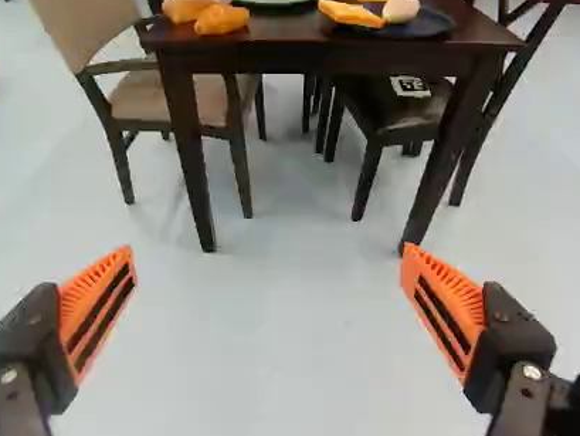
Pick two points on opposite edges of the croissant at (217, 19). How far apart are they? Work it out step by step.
True size ≈ 10.9 cm
Edge pixels: (197, 19), (247, 19)
Apparent size = 247 - 197 = 50 px
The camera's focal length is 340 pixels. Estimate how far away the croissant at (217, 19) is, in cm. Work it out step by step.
Depth = focal length * true size / apparent size = 340 * 10.9 / 50 = 74.1 cm
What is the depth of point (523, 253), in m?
1.17
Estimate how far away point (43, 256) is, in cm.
117.9
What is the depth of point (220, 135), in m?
1.03
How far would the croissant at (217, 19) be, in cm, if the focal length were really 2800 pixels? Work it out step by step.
Depth = focal length * true size / apparent size = 2800 * 10.9 / 50 = 610.4 cm
